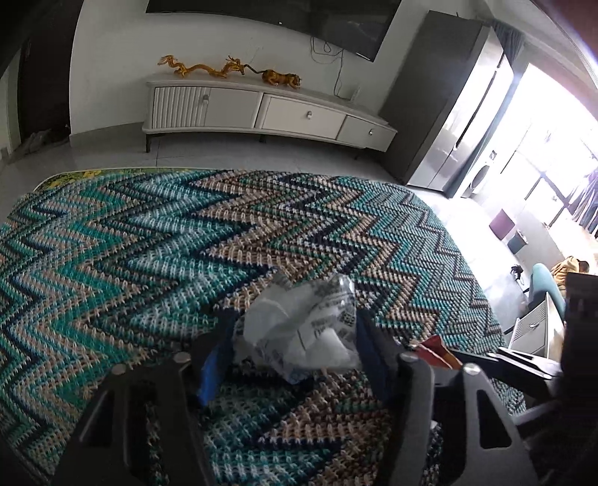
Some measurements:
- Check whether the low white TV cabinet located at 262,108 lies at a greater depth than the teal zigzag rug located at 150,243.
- Yes
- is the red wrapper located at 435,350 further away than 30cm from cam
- No
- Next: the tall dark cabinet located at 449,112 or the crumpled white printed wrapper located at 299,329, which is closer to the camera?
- The crumpled white printed wrapper
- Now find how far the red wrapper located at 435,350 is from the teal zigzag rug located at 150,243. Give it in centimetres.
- 21cm
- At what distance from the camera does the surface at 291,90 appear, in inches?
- 43in
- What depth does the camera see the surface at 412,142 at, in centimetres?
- 152cm
